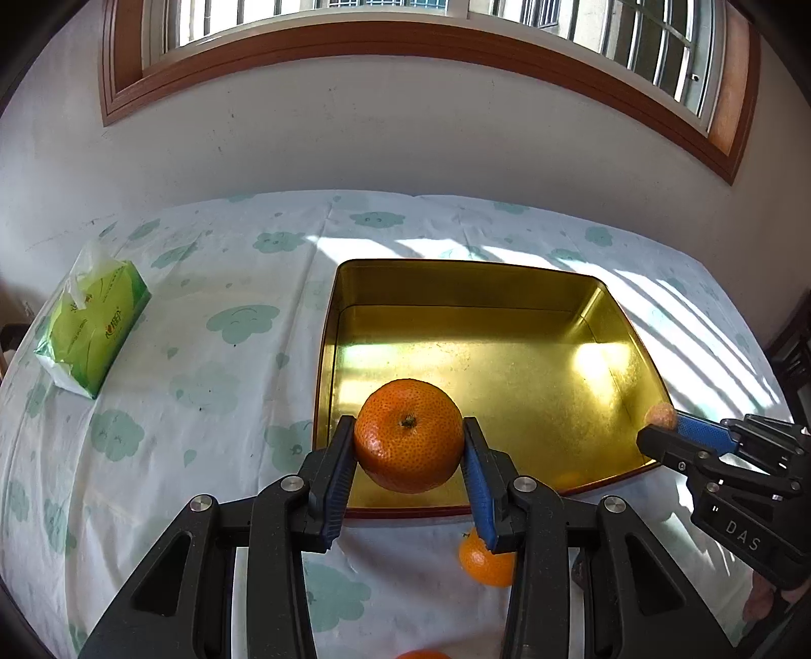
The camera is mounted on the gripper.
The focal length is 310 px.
**Judging by depth from the camera, is the cloud-print cloth located at (204,403) farther or closer than the orange located at (409,442)? Format: JSON**
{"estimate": "farther"}

**Keeping the cloud-print cloth located at (204,403) where it is, which way must the orange located at (409,442) be moved to reach it, right or left? Format: JSON**
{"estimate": "left"}

**Is the orange located at (409,442) under 2 cm across? Format: JSON**
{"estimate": false}

